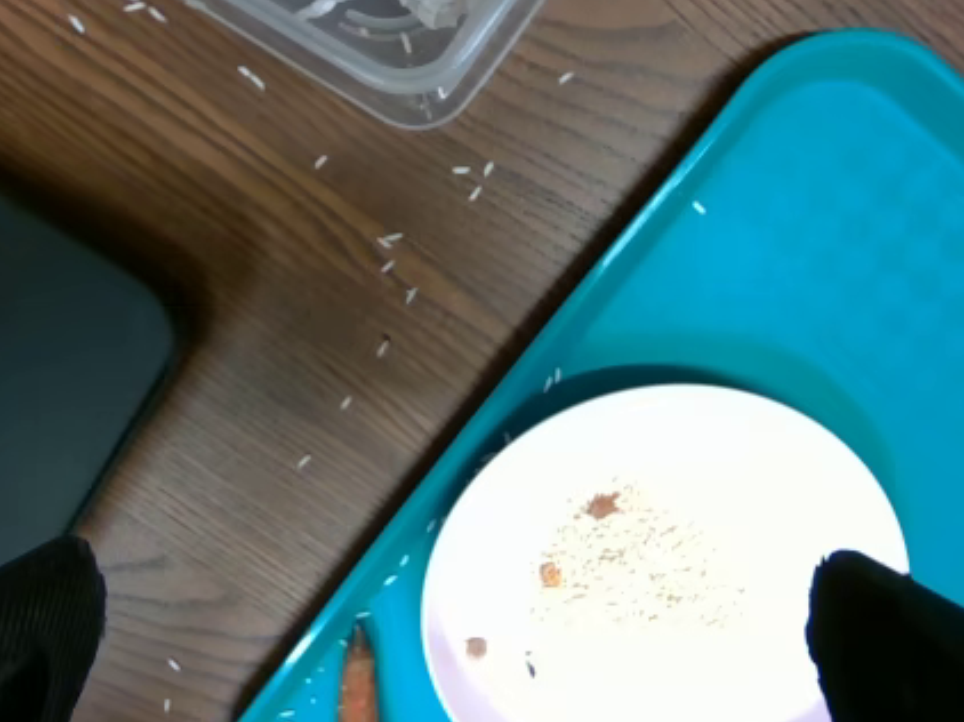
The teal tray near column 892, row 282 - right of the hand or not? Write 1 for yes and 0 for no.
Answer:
1
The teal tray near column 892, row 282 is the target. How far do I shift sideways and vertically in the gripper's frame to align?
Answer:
Right 16.4cm and down 3.8cm.
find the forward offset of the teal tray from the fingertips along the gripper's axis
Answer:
About 18.5cm.
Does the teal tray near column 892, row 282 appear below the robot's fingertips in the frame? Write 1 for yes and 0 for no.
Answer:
0.
